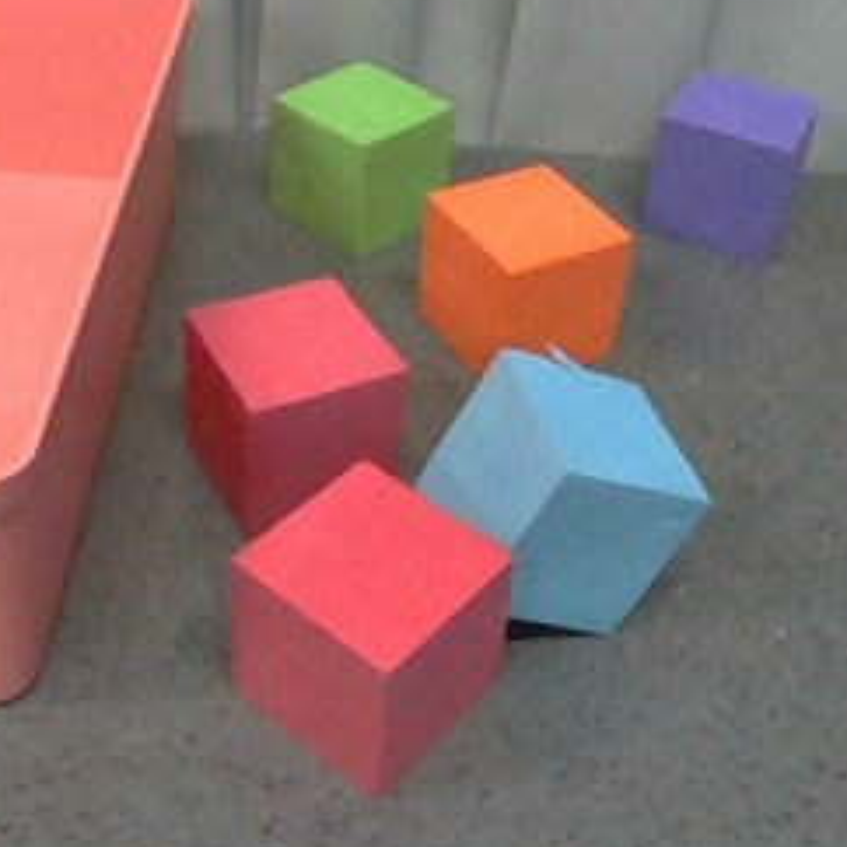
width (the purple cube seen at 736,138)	7 centimetres.
